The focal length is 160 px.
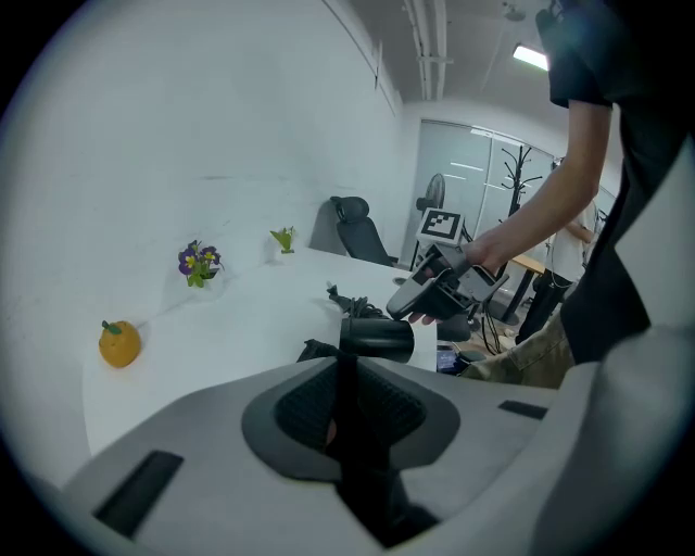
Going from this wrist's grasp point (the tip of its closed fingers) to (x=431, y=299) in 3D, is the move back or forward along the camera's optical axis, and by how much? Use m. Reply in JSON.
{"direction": "forward", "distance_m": 0.129}

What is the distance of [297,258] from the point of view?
65.7 centimetres

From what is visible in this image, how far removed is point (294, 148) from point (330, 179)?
0.310m

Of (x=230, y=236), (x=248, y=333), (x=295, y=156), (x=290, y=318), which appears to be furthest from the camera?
(x=295, y=156)

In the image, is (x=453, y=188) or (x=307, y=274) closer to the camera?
(x=307, y=274)

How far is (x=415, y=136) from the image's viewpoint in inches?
73.67

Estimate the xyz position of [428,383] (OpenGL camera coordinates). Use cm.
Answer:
(4.0, -5.2, -6.7)

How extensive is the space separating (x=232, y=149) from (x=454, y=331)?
3.654ft

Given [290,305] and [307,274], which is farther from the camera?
[307,274]

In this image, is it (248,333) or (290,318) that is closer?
(248,333)

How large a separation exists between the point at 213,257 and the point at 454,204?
9.013ft

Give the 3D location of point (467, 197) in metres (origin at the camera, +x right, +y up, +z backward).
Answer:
(1.746, 1.155, -1.908)

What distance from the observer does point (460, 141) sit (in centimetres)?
165.8

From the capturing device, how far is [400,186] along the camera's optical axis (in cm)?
225.3

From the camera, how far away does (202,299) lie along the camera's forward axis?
1.158 feet

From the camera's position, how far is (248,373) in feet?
0.741

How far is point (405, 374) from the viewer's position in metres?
0.080

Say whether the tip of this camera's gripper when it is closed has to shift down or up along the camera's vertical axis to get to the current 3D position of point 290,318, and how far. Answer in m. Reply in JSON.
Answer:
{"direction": "down", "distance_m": 0.041}

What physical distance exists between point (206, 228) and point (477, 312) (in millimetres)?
2214

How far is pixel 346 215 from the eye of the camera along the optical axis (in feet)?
2.672

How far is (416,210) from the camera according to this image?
2.293 metres

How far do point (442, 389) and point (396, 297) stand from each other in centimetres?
18.6

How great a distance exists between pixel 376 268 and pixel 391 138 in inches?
76.32

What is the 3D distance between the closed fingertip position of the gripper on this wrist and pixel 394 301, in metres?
0.149

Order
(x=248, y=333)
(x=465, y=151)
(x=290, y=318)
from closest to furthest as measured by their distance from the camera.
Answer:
(x=248, y=333) < (x=290, y=318) < (x=465, y=151)

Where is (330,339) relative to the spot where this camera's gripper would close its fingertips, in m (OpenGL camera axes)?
(-0.038, -0.068, -0.197)

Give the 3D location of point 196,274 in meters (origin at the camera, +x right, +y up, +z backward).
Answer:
(-0.346, 0.007, -0.300)
